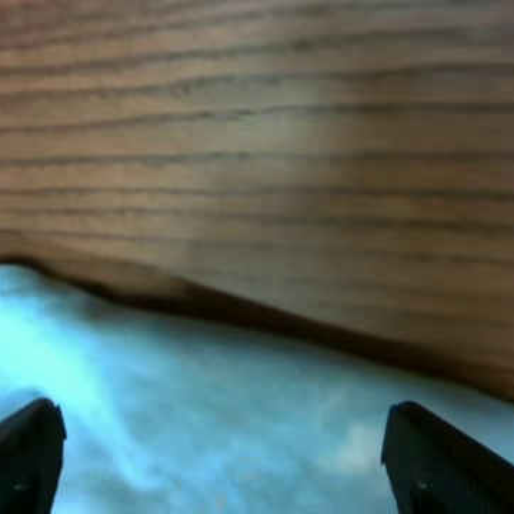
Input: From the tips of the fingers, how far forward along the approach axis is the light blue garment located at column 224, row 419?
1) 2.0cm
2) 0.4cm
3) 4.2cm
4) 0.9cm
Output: 3) 4.2cm
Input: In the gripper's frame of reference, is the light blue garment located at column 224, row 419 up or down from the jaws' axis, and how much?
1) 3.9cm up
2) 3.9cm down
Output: 2) 3.9cm down
